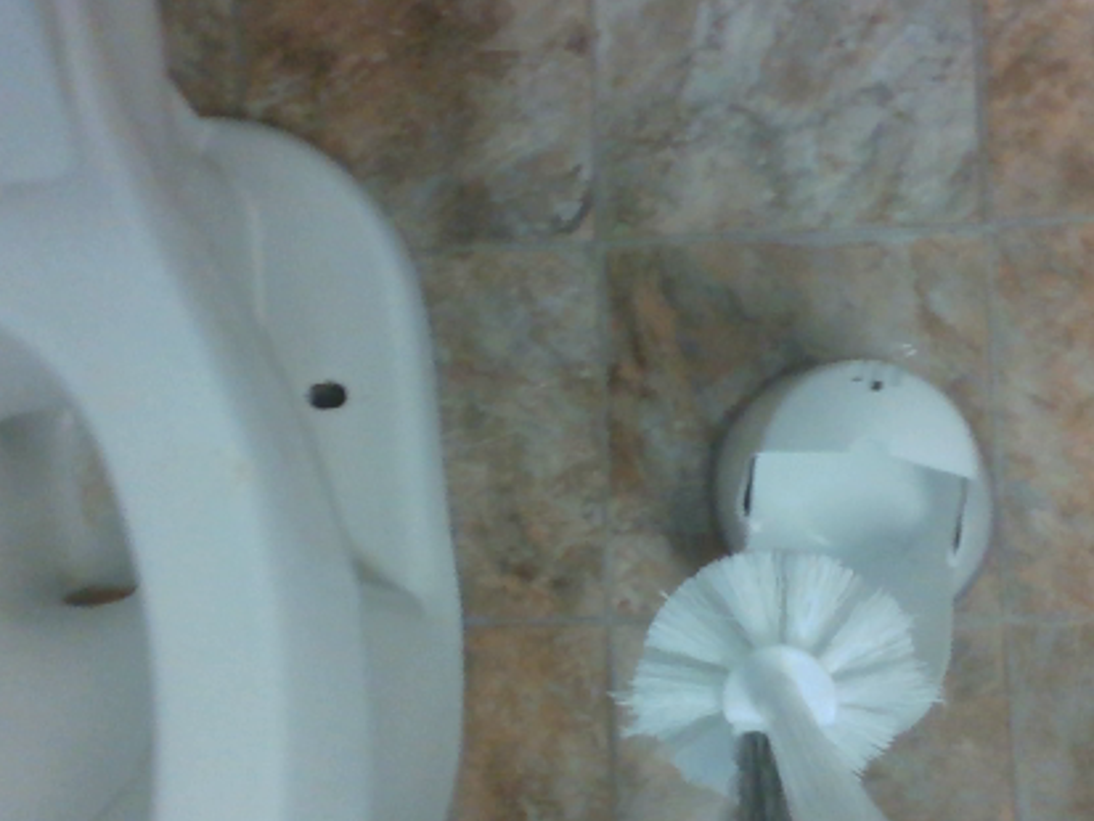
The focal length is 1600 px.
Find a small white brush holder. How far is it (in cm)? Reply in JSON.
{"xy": [848, 464], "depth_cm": 69.7}
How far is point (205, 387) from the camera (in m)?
0.480
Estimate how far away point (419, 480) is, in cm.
83.8
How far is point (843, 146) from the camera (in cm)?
83.9
